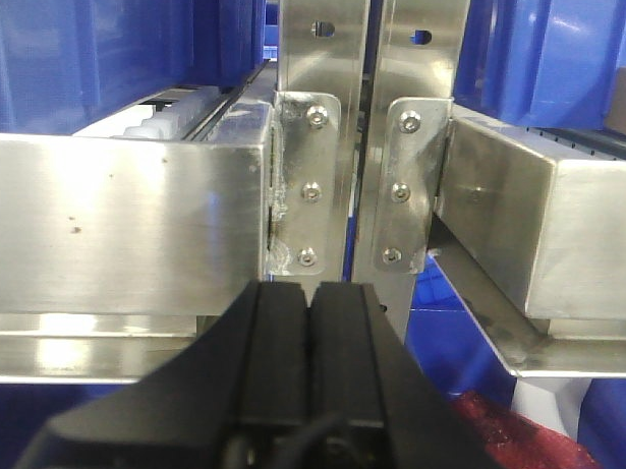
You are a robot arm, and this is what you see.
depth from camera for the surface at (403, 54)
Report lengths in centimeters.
28.6 cm.
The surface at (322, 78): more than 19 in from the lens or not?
No
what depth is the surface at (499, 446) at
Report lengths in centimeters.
Somewhere near 83.6 cm.
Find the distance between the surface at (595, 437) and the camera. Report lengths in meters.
It's roughly 0.829 m from the lens.
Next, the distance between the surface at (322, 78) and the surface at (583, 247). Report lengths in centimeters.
Roughly 14.8 cm.
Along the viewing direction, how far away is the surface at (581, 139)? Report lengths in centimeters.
46.0 cm from the camera.
